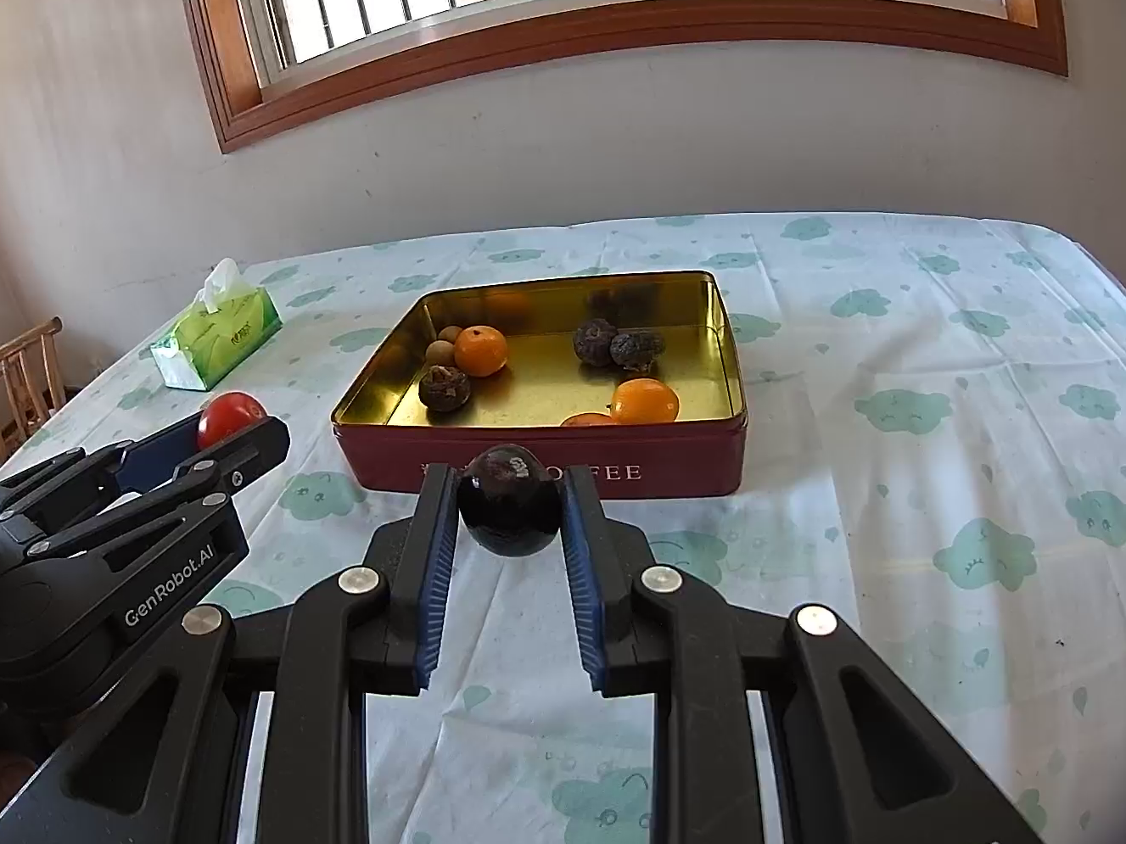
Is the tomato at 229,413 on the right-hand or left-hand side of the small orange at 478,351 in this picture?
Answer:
Left.
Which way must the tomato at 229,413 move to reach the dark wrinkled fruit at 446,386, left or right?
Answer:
Right.
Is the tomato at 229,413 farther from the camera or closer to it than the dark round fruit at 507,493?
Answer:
Farther.
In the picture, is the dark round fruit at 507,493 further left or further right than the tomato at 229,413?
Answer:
Right.
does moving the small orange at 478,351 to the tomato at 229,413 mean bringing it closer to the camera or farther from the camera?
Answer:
Closer.
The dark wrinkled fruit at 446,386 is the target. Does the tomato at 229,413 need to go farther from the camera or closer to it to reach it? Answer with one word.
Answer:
Farther.
